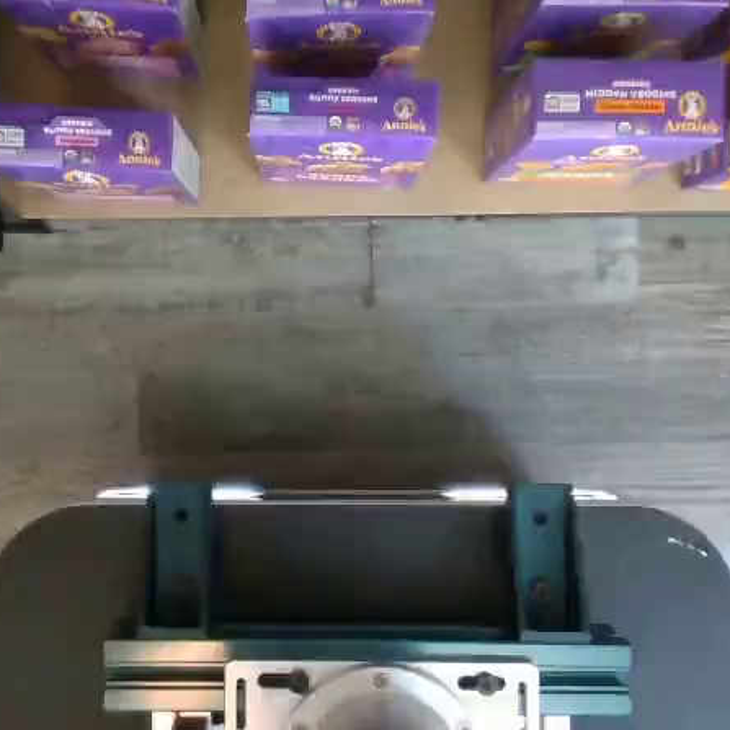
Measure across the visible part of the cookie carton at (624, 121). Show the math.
Real size ≈ 20.2 cm
Endpoints: (489, 120), (724, 123)
Apparent size = √((724 - 489)² + (123 - 120)²) = 235 px
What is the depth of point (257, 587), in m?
0.675
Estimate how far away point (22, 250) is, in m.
1.017
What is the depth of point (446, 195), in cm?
93.4
